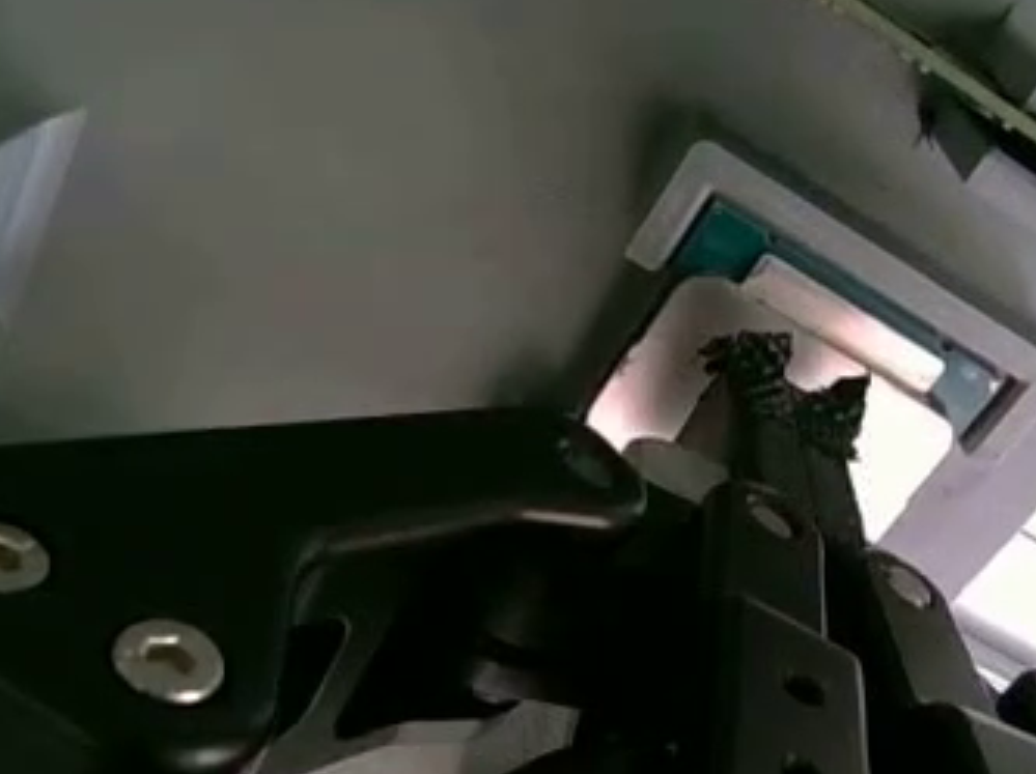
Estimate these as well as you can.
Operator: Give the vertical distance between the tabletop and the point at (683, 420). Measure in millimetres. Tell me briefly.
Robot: The point at (683, 420) is 17 mm above the tabletop.
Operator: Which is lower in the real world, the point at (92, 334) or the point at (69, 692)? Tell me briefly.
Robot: Of the point at (92, 334) and the point at (69, 692), the point at (92, 334) is lower.
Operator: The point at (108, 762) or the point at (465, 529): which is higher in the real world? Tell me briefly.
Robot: The one that's higher is the point at (108, 762).
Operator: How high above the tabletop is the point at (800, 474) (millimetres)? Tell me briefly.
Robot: Measured up from the tabletop, the point at (800, 474) is at 36 mm.
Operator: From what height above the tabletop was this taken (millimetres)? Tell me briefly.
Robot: The lens's height over the tabletop is 159 mm.
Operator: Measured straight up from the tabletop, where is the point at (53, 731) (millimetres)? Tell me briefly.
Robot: The point at (53, 731) is 109 mm above the tabletop.
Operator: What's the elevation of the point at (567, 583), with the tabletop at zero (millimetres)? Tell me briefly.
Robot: Measured up from the tabletop, the point at (567, 583) is at 72 mm.
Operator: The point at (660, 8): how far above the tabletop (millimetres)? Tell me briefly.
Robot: Relative to the tabletop, the height of the point at (660, 8) is 0 mm.
